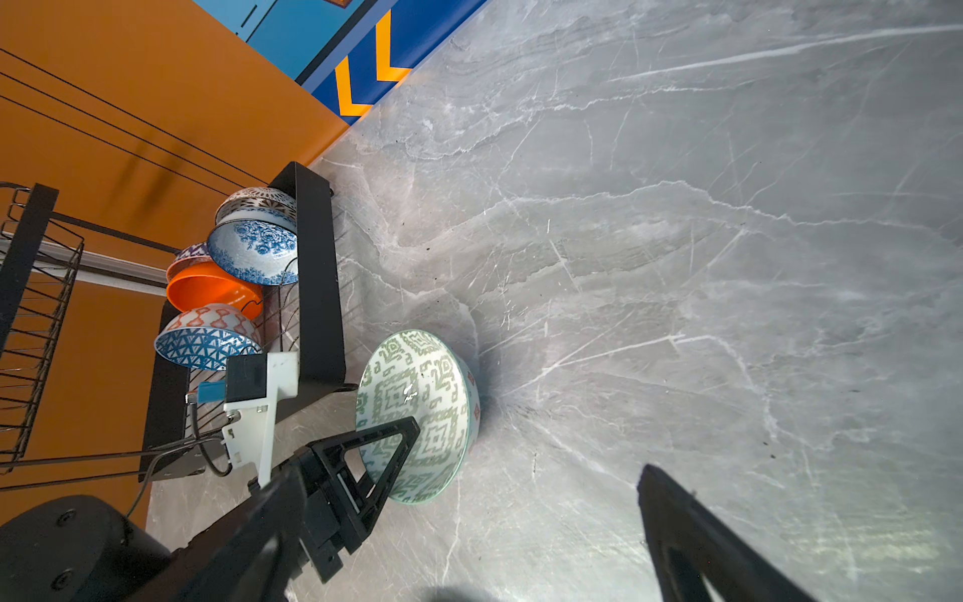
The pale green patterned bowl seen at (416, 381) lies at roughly 0.29 m from the camera.
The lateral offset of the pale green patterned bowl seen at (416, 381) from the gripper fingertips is 0.04 m left.
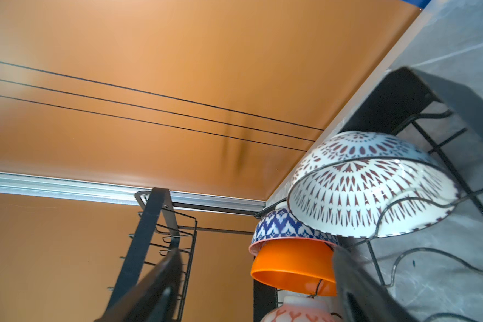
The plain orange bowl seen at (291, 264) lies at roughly 0.18 m from the camera.
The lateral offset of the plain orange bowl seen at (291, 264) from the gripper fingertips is 0.04 m right.
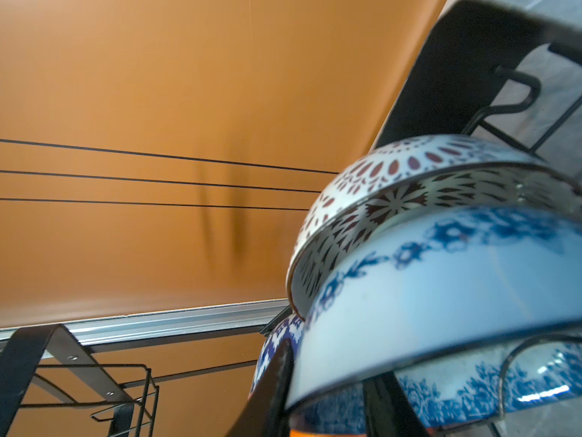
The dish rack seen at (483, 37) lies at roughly 0.10 m from the camera.
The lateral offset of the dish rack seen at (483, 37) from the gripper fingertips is 0.06 m right.
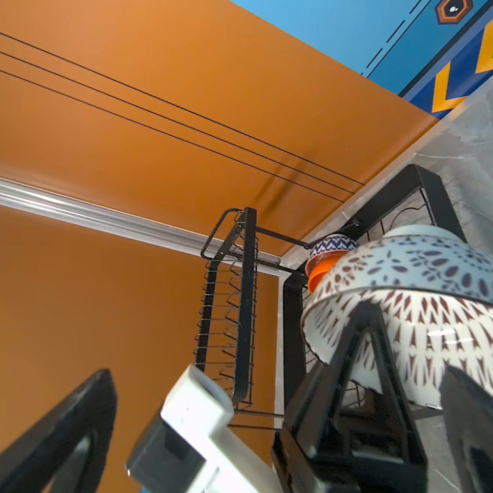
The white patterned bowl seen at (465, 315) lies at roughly 0.18 m from the camera.
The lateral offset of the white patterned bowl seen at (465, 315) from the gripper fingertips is 0.11 m right.
